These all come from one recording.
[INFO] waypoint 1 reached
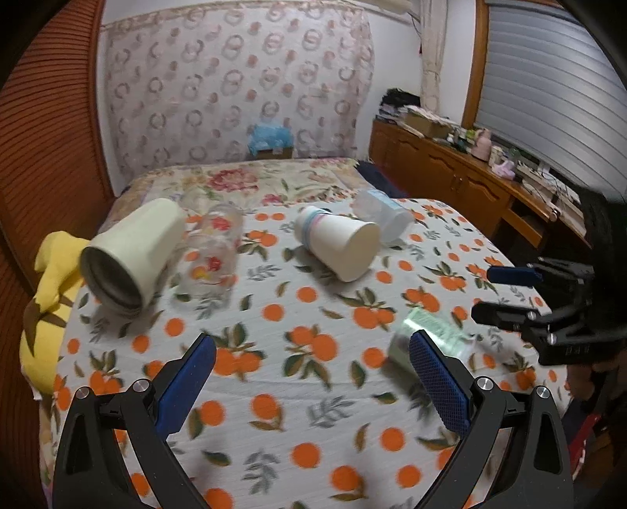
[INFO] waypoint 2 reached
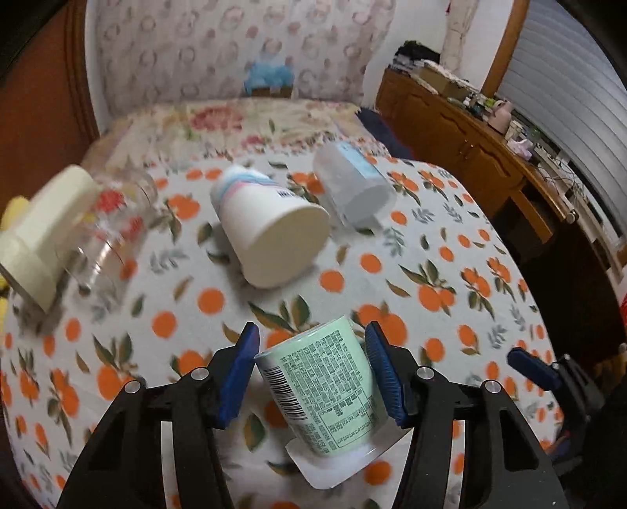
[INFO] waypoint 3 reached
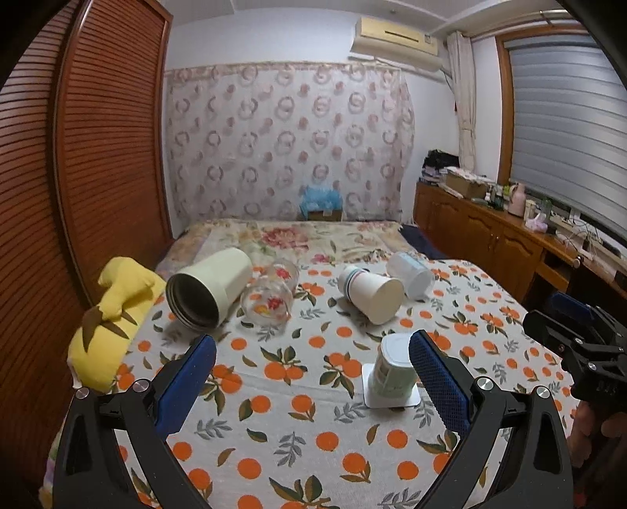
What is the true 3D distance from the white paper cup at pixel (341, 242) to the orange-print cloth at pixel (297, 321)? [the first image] 8.7 centimetres
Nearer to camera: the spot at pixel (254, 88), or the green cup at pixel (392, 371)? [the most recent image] The green cup at pixel (392, 371)
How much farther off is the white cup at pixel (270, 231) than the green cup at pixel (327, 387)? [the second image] 5.3 centimetres
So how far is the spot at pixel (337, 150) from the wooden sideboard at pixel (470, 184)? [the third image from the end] 129.5 centimetres
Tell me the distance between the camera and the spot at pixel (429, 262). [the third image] 51.3 centimetres
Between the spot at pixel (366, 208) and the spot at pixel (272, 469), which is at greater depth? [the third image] The spot at pixel (366, 208)
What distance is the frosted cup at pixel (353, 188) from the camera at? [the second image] 19.5 centimetres
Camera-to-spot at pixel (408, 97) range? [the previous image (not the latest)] 142.6 centimetres
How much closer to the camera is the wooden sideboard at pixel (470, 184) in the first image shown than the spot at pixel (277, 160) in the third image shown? 79.7 centimetres
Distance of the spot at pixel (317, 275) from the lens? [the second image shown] 19.8 centimetres
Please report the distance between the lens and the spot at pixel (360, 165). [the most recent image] 209.4 centimetres
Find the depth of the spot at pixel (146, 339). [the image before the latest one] 14.1 centimetres
